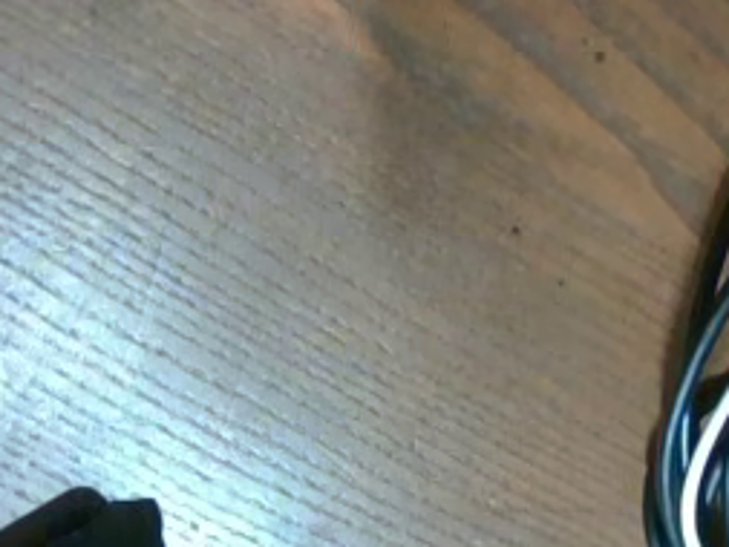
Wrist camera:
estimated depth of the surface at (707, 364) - 22 cm
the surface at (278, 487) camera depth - 22 cm
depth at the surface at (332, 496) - 22 cm
